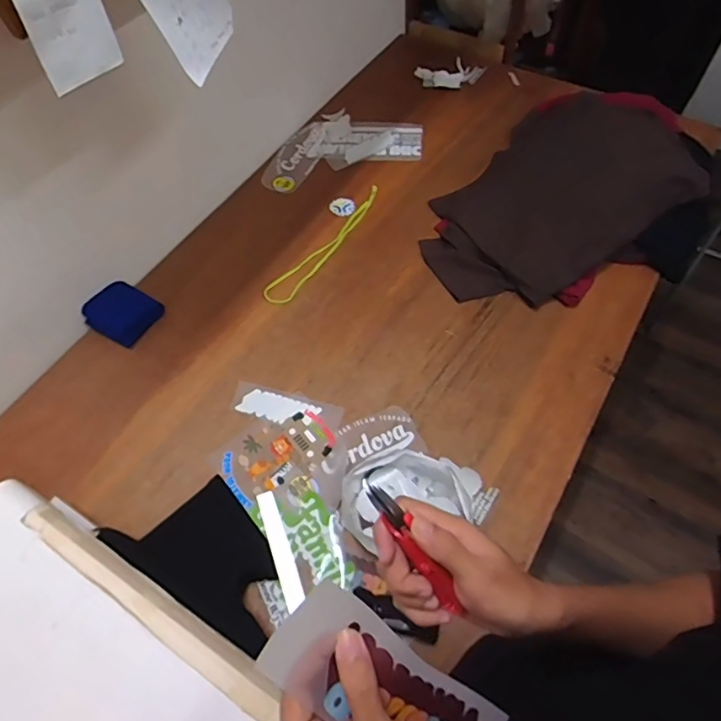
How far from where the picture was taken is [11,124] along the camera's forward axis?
2.733ft

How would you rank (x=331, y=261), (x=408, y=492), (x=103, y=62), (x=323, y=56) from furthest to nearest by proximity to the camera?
(x=323, y=56) → (x=331, y=261) → (x=408, y=492) → (x=103, y=62)

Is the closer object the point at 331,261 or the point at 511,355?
the point at 511,355

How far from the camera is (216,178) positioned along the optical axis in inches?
46.19

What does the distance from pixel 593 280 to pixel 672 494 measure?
0.958 meters

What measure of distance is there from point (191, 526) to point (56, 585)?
21.7 cm

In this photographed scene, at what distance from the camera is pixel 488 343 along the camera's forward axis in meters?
0.967

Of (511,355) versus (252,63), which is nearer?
(511,355)

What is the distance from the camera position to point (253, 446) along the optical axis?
0.880 m

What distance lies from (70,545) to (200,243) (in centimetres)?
68.5

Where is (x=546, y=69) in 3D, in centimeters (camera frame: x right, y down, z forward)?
(69.5, -109.0, 192.9)

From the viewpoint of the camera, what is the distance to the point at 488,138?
47.23 inches

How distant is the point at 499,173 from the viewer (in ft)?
3.739

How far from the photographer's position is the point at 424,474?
81.9 cm

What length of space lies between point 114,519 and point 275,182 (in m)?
0.794

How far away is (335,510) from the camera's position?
81.8 centimetres

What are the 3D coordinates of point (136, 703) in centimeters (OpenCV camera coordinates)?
(-24.0, 36.7, 55.4)

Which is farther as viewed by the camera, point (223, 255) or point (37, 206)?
point (223, 255)

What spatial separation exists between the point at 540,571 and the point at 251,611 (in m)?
1.017

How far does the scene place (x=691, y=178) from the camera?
1099 millimetres

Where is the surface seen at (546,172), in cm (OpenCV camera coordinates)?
(40.0, -40.5, 111.0)

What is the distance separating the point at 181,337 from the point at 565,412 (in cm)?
72.4

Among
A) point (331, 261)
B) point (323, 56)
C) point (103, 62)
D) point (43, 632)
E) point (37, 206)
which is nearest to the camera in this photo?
point (103, 62)
